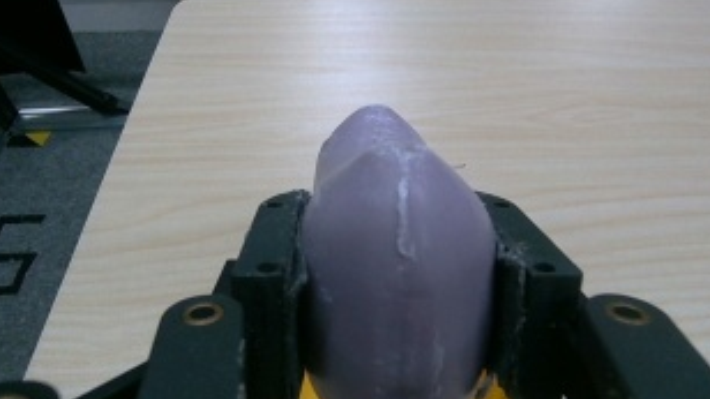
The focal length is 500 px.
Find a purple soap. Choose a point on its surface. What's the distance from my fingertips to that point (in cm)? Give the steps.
Where the fingertips would meet: at (386, 229), depth ≈ 11.4 cm
Purple soap: at (399, 238), depth ≈ 7.3 cm
Ahead = object depth − fingertip depth = 7.3 − 11.4 = -4.1 cm
Right of the fingertips ≈ -0.1 cm
Down from the fingertips ≈ -0.1 cm
Straight-line distance = √(ahead² + right² + down²) = √((-4.1)² + (-0.1)² + (-0.1)²) = 4.1 cm
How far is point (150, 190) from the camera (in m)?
0.261
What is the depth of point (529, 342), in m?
0.077
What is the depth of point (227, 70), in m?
0.334
